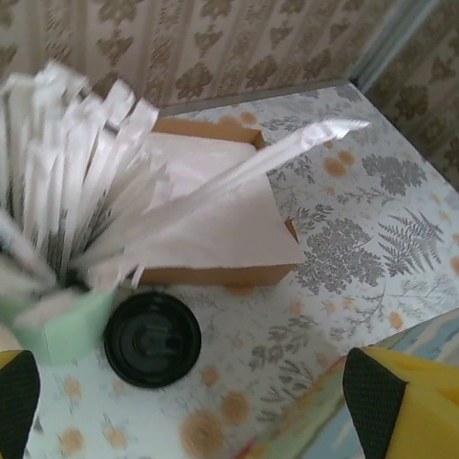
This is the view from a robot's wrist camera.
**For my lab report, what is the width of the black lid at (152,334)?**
The true width of the black lid at (152,334) is 9.1 cm.

